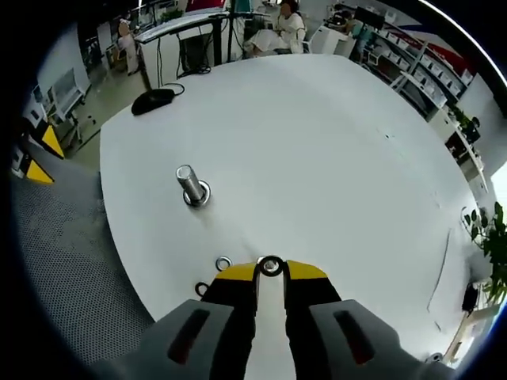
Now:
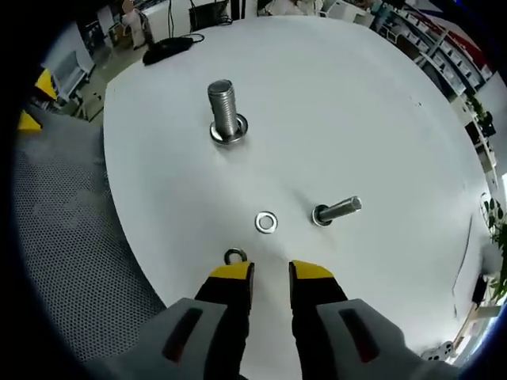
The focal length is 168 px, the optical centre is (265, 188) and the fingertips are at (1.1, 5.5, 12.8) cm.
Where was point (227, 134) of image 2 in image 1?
[195, 199]
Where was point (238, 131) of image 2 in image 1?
[204, 196]
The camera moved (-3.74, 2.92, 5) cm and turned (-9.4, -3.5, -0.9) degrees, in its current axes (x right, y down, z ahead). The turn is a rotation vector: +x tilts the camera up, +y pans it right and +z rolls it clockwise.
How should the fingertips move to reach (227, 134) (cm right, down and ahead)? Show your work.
In image 1: (195, 199)
Lens distortion: too large to triangulate
Depth: about 14.2 cm
Right of the camera: about -3.4 cm
Down from the camera: about -4.9 cm
Offset = (right, down, depth) - fingertips = (-3.4, -4.9, 14.2) - (1.1, 5.5, 12.8) = (-4.5, -10.4, 1.4) cm
If I closed now, would that point be between the fingertips? no
